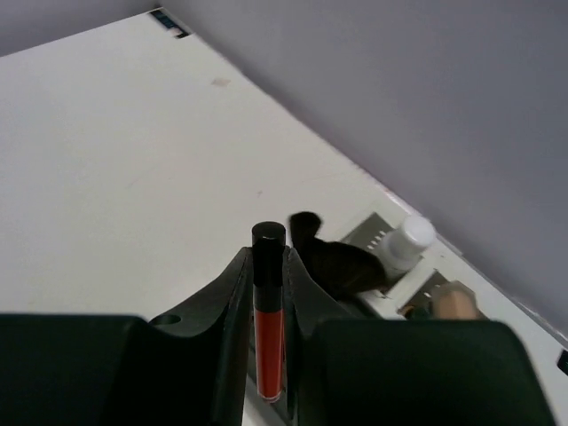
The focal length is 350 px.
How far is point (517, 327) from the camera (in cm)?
50.4
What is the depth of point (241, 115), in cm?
63.4
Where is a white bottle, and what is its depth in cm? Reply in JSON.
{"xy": [407, 238], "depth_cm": 33.0}
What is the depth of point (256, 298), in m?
0.141
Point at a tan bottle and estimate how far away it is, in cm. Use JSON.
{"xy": [454, 302], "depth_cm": 34.0}
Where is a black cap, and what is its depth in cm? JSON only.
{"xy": [268, 257], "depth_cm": 13.4}
